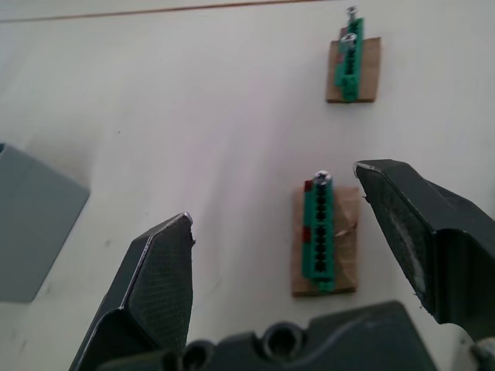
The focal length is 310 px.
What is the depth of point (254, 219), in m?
0.13
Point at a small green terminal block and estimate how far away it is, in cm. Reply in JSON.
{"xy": [319, 264], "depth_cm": 11.7}
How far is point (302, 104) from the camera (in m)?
0.16
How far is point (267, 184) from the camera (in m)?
0.14
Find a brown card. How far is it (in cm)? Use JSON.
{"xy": [346, 197], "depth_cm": 13.0}
